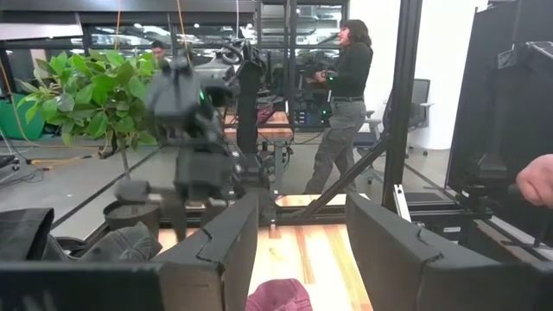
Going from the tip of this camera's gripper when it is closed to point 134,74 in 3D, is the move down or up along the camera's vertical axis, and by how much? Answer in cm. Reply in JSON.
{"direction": "up", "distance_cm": 16.2}

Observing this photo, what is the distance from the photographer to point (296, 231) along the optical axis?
0.71 m

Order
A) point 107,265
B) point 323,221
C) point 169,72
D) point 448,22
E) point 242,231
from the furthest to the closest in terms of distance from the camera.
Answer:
point 448,22
point 323,221
point 169,72
point 242,231
point 107,265

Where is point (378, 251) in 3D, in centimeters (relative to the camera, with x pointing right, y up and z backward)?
(2.8, -2.7, -7.9)

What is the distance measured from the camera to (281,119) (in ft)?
7.37

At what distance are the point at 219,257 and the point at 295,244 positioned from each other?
0.62m

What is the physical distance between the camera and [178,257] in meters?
0.06

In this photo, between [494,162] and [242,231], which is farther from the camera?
[494,162]

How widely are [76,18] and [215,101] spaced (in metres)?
4.93

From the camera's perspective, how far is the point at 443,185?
3139 mm

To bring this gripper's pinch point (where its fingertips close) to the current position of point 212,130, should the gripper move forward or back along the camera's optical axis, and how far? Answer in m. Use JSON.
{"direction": "forward", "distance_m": 0.244}

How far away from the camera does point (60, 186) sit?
9.944ft

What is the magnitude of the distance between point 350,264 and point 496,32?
258.8 centimetres

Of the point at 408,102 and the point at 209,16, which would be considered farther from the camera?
the point at 209,16

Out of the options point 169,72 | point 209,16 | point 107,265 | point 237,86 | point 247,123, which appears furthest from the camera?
point 209,16

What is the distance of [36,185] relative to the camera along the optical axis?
9.999 ft

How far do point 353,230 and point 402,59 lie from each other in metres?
0.63

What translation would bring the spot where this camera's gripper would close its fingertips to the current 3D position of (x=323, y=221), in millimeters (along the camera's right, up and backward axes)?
(109, -148, -628)

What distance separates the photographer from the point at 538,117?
189.2 cm

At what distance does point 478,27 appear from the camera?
2.40 m

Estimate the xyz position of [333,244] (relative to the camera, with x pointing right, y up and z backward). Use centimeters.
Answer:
(12.7, -20.1, -64.9)

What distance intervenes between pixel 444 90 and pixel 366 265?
153.73 inches

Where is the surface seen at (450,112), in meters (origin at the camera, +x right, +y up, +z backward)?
(2.071, 0.547, -3.337)

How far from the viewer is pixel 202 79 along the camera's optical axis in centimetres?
36.8

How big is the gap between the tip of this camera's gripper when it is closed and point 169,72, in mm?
274

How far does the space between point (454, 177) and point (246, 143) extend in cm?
284.0

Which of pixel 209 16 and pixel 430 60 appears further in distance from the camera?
pixel 209 16
